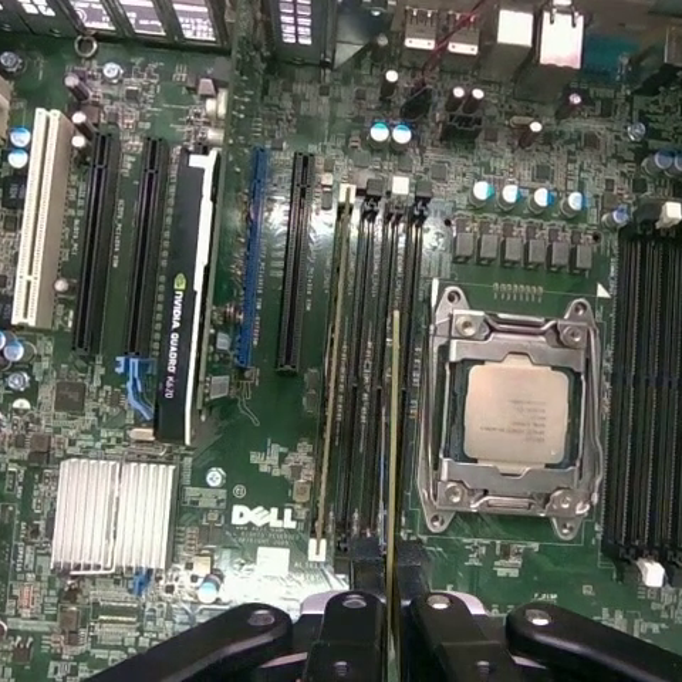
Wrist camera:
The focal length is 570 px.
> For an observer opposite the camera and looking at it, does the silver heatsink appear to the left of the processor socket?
no
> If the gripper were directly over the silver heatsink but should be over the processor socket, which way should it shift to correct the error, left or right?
right
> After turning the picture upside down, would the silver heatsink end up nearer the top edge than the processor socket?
yes
